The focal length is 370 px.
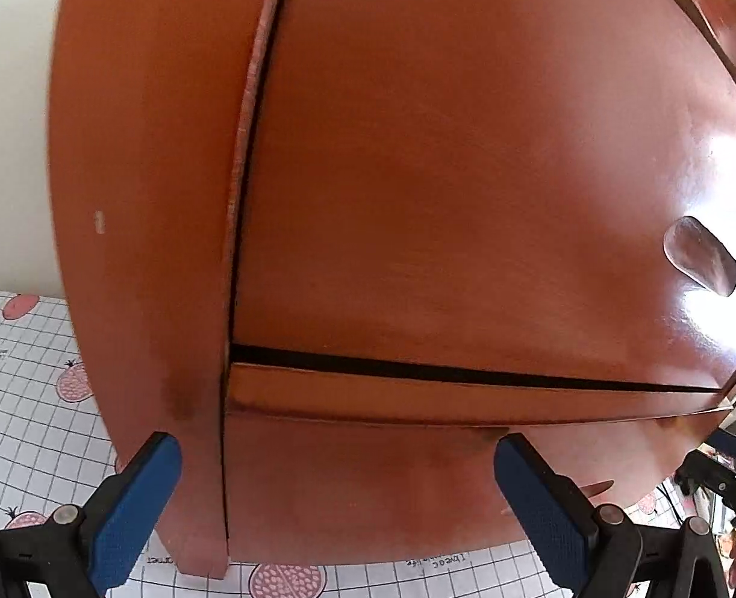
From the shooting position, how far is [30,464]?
24.2cm

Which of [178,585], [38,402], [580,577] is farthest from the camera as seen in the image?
[38,402]

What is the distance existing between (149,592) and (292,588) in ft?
0.426

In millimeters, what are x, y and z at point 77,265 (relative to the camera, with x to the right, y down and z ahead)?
(-76, -10, 77)

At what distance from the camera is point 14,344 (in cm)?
34.4

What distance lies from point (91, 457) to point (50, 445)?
59 millimetres

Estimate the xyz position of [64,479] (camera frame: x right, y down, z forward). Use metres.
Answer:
(-0.310, 0.182, 0.253)

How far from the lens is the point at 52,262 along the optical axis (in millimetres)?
443

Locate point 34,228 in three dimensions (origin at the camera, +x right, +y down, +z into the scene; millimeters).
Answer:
(-520, -126, 404)

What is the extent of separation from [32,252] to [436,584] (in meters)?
0.734

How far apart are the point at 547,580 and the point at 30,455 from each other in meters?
0.603

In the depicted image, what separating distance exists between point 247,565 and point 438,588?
0.187 metres

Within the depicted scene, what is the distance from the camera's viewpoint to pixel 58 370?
0.352m

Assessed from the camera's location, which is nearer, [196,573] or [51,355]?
[196,573]

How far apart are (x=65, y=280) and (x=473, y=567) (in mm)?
417

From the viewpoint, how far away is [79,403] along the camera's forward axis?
1.084 feet

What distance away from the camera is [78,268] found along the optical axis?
0.077 metres

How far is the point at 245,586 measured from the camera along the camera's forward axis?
0.238m

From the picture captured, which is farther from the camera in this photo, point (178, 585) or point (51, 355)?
point (51, 355)

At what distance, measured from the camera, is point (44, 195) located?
1.267 feet

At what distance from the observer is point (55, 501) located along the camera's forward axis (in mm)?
229

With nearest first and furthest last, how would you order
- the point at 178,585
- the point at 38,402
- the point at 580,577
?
the point at 580,577, the point at 178,585, the point at 38,402
